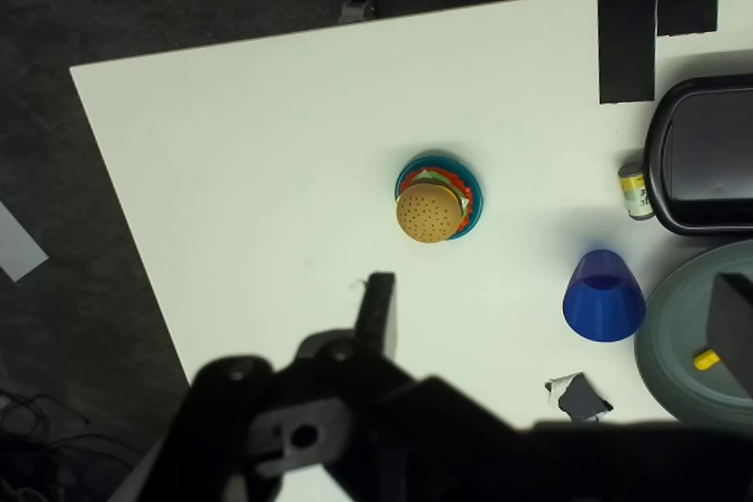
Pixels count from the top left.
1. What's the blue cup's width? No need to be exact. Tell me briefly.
roughly 8 cm
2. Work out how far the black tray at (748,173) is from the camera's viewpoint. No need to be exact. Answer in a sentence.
It's about 56 cm away.
